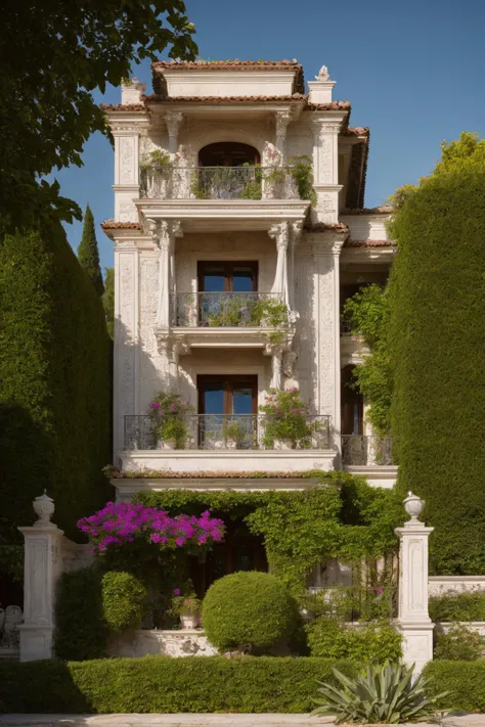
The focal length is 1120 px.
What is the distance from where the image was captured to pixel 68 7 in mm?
13508

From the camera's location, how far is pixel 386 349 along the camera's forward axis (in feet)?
94.7

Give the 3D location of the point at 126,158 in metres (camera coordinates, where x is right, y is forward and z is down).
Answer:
(-3.12, 30.03, -5.50)

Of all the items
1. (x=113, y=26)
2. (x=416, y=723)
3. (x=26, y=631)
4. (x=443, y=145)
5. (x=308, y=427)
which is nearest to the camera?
(x=113, y=26)

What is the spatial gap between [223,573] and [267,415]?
394 cm

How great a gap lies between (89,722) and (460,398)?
39.2ft

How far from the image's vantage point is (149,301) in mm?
29344

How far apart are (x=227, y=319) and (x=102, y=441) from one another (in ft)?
14.3

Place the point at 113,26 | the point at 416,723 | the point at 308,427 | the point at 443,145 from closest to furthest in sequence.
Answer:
the point at 113,26
the point at 416,723
the point at 308,427
the point at 443,145

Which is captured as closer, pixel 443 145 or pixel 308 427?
pixel 308 427

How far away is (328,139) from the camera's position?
2997 cm

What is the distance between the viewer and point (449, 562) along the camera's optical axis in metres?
24.9

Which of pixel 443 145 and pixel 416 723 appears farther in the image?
pixel 443 145

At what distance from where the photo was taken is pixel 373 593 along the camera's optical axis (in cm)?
2270

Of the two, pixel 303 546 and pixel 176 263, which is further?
pixel 176 263

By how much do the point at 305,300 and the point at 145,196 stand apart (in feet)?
16.2

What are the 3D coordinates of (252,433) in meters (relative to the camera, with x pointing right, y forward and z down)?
(0.24, 27.47, 1.71)

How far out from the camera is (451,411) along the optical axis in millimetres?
25938

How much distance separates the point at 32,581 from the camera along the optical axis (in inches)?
830

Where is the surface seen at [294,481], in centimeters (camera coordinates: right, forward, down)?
(117, 2536, 267)

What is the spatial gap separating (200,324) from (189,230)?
8.23 feet

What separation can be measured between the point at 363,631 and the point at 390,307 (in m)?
9.83

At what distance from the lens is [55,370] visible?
2442cm
